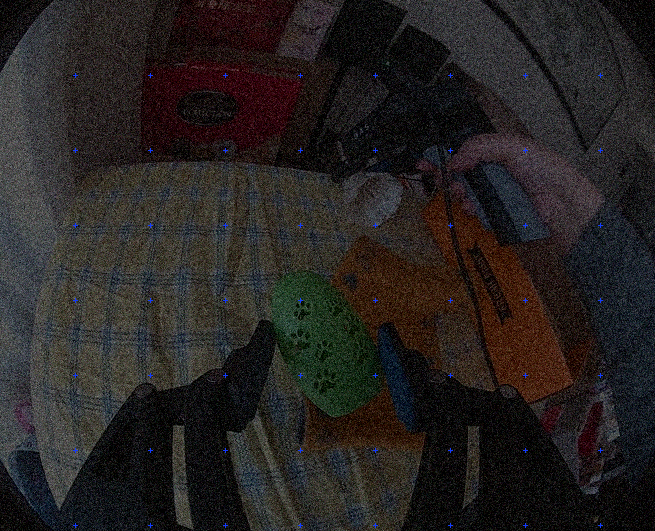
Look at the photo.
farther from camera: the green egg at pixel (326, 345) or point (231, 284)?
point (231, 284)
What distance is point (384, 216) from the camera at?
274 millimeters
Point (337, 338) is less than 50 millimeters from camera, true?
nope
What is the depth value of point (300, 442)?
128 millimeters
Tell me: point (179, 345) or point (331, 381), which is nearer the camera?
point (331, 381)
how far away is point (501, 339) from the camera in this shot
210 millimeters
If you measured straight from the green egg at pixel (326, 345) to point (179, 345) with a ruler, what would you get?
102 millimeters
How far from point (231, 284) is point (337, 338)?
106 millimeters
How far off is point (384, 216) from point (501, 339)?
191 millimeters
